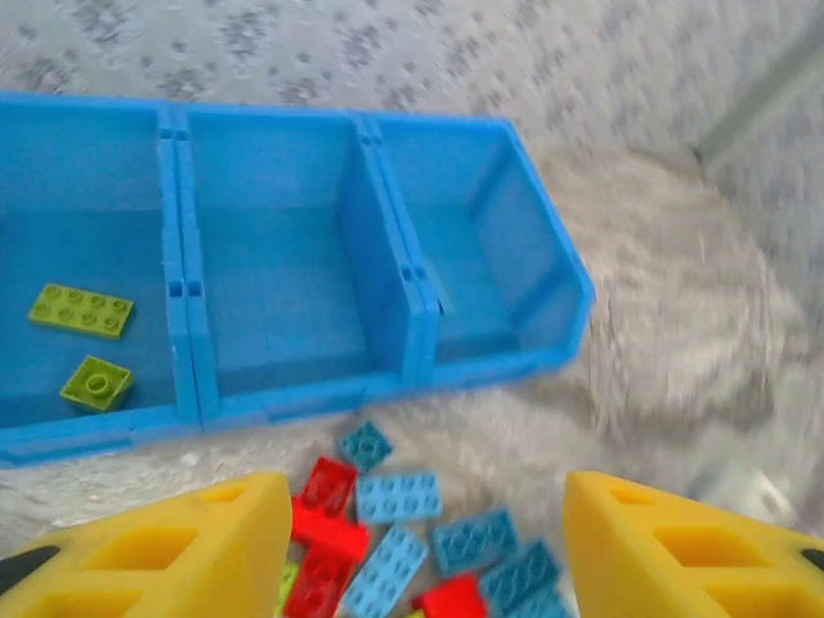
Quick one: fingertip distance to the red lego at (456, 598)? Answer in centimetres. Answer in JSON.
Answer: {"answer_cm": 29}
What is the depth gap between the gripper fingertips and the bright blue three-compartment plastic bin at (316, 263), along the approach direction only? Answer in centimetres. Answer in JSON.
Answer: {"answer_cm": 38}
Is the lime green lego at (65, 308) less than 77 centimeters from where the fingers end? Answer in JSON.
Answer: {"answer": true}
